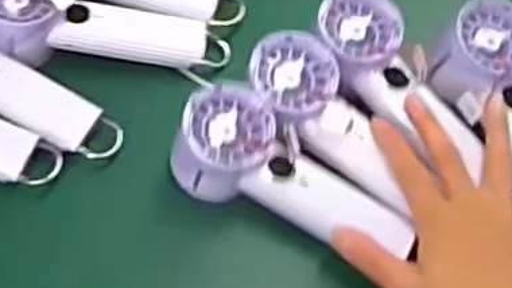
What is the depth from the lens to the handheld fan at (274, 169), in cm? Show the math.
Edge pixels: (170, 152), (414, 237)
True size across the line of sight ≈ 18.0 cm
Size in pixels = √((414 − 170)² + (237 − 152)²) = 258 px
Focal length ≈ 810 px
Depth = focal length × true size / size in pixels = 810 × 18.0 / 258 = 56.5 cm
